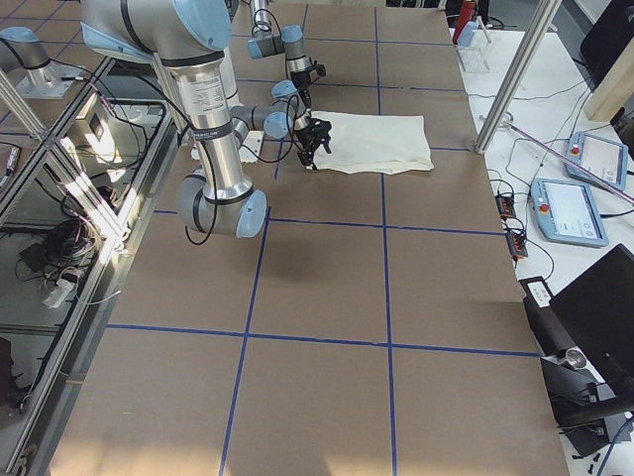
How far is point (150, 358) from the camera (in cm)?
98.1
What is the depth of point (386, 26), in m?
2.037
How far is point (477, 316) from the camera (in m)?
1.054
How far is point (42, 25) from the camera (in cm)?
205.5
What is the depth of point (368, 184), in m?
1.347
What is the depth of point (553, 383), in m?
1.000
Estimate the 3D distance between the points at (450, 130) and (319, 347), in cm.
105.1
